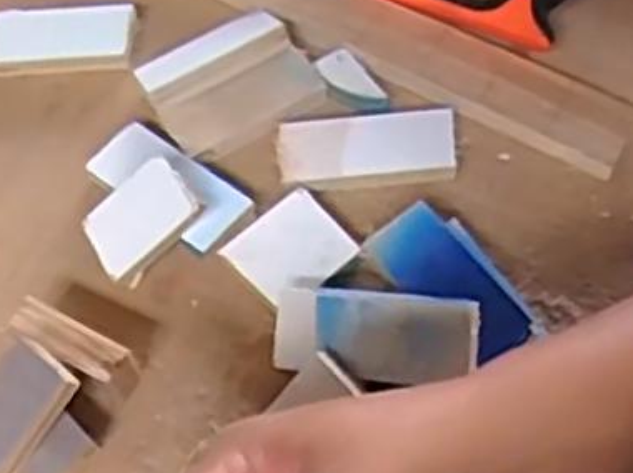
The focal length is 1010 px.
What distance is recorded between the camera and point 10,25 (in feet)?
1.908

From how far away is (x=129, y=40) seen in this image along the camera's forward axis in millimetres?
588

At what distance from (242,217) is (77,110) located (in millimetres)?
125

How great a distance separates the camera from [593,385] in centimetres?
35.1

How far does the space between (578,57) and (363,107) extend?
12.6cm

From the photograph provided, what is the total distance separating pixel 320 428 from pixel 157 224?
0.205 metres

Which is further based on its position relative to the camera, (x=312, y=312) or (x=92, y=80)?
(x=92, y=80)

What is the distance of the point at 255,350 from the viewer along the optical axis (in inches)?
19.80

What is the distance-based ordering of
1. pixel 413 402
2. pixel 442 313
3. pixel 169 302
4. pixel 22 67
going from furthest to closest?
pixel 22 67 → pixel 169 302 → pixel 442 313 → pixel 413 402

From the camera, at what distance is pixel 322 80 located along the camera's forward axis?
1.823 ft

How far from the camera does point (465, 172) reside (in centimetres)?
53.8

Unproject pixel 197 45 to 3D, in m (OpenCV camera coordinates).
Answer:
(-0.067, -0.108, 0.564)

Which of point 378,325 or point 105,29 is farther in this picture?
point 105,29

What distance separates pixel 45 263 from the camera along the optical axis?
528mm

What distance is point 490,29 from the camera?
55.4 cm

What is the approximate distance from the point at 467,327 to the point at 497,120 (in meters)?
0.147

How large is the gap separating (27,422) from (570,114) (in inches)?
12.22

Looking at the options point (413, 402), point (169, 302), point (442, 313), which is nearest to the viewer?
point (413, 402)

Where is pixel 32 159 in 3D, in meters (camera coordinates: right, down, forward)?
(-0.159, -0.043, 0.564)

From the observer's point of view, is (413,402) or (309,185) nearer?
(413,402)

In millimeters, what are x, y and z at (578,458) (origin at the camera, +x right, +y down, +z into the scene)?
(89, 75, 351)

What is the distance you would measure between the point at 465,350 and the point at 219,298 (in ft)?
0.446

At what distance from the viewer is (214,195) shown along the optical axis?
524 mm
